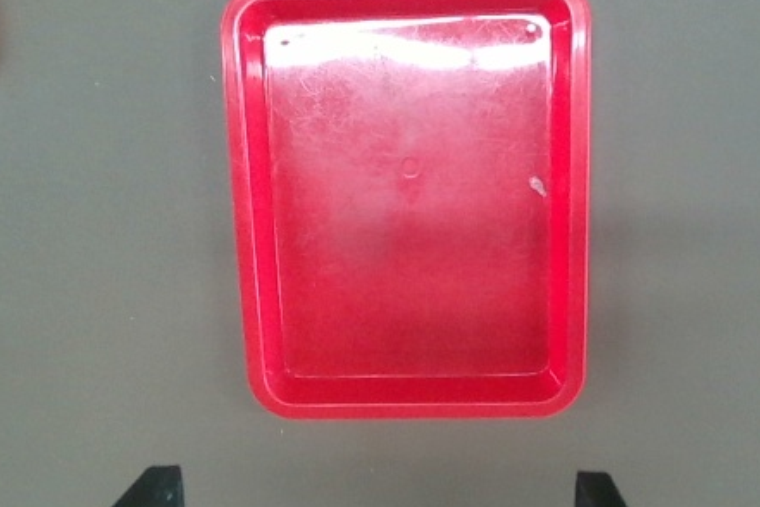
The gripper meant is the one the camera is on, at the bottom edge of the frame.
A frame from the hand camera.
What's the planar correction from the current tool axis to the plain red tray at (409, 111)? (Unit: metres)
left 0.002 metres, up 0.119 metres

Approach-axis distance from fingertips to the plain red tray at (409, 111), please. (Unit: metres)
~0.363 metres

